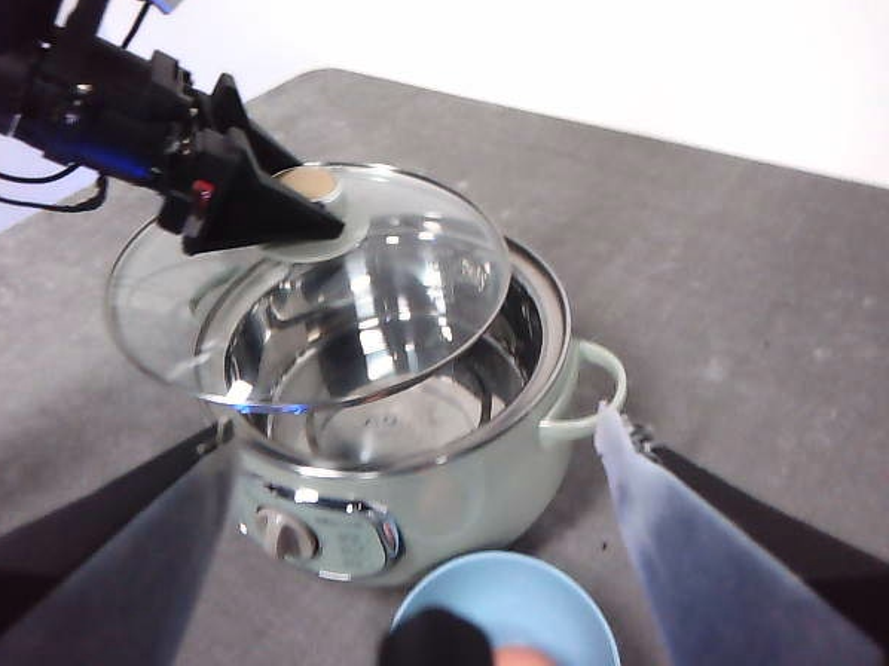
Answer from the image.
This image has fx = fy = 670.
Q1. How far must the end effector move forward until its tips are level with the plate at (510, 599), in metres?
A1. 0.189

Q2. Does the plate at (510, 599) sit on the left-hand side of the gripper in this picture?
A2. no

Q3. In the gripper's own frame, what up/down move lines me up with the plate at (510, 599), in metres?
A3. down: 0.230

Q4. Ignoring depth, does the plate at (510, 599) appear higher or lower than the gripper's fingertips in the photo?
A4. lower

